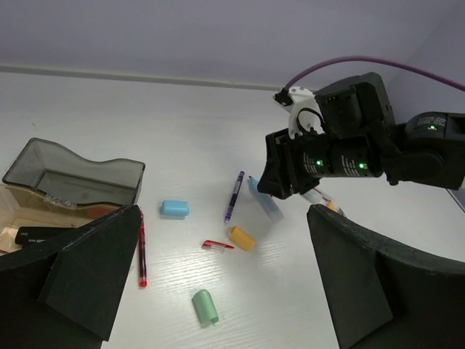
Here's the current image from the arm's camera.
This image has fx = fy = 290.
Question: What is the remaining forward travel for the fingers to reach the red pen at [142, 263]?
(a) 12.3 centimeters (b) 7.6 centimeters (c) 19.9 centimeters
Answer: b

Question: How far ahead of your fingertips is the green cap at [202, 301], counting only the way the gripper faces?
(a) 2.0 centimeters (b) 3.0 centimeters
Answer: b

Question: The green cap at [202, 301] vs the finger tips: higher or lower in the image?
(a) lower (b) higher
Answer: a

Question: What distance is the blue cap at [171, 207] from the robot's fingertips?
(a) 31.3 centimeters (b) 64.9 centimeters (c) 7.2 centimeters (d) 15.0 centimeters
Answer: a

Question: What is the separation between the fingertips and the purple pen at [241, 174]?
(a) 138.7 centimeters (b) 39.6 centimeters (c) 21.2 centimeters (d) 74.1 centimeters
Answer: b

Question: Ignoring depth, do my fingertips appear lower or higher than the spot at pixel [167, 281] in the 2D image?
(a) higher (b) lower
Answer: a

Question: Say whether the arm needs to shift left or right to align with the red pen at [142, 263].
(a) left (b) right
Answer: a

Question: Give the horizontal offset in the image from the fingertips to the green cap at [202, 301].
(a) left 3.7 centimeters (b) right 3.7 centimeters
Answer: a

